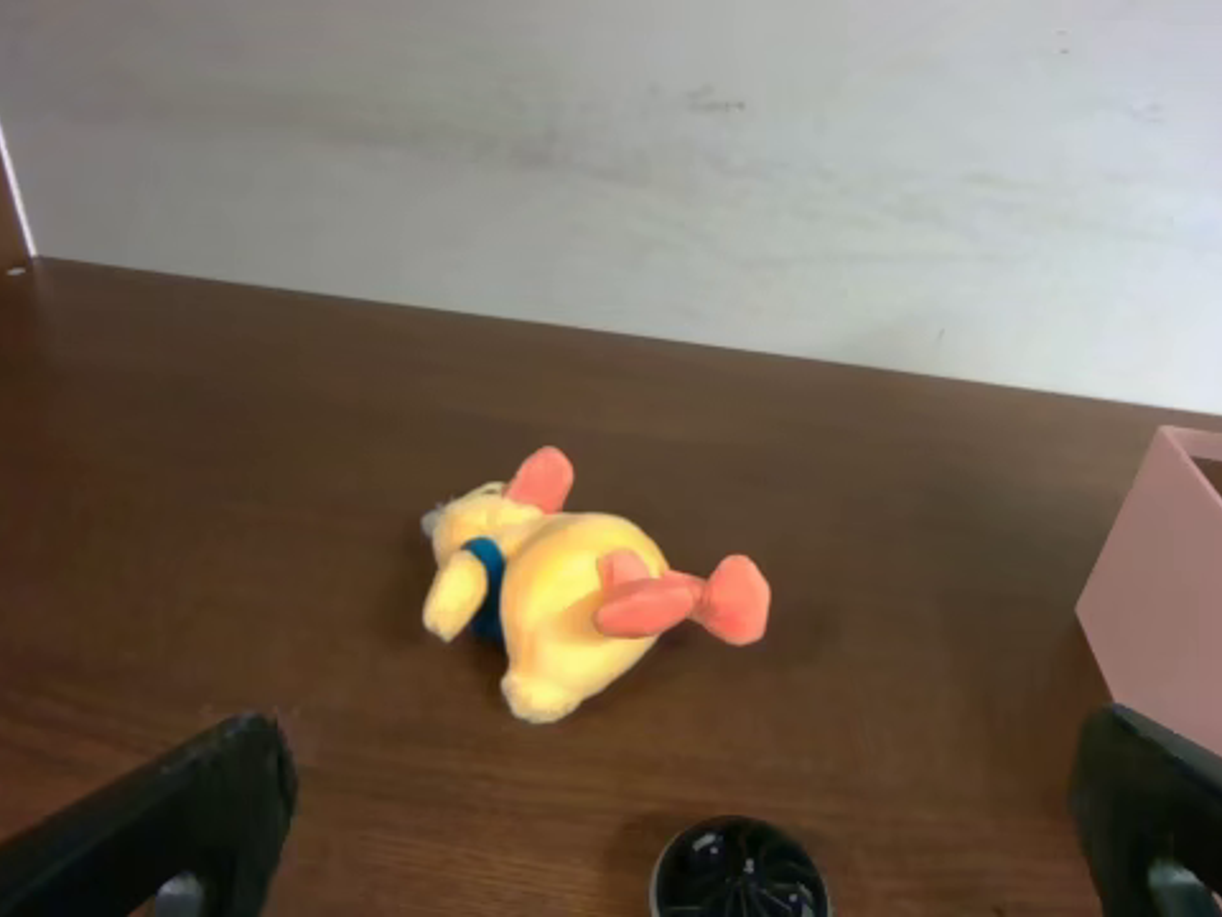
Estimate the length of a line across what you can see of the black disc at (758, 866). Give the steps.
Physical span ≈ 4.7 cm
Edge pixels: (658, 866), (815, 866)
Span in the image = 815 - 658 = 157 px
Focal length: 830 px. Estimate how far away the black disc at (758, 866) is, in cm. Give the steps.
Depth = focal length * physical span / span in the image = 830 * 4.7 / 157 = 24.8 cm
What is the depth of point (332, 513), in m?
0.409
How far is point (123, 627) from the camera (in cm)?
33.1
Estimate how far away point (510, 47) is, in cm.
54.2
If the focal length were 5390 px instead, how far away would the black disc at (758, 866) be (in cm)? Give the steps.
Depth = focal length * physical span / span in the image = 5390 * 4.7 / 157 = 161.4 cm
